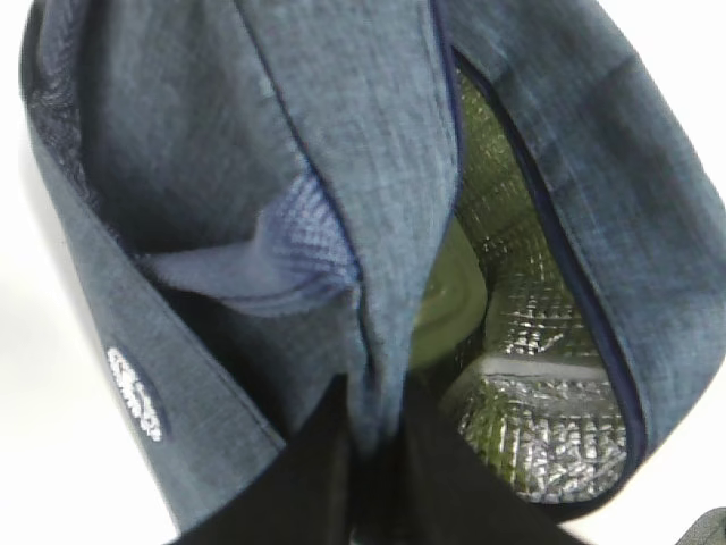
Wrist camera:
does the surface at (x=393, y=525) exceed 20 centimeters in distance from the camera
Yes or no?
no
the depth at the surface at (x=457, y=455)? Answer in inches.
3.3 inches
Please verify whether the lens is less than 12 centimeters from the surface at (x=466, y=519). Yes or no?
yes
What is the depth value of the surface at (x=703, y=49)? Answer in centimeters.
54.0 centimeters
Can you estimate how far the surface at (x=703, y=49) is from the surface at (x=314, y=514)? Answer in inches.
24.5 inches
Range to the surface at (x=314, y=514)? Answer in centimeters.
6.7 centimeters
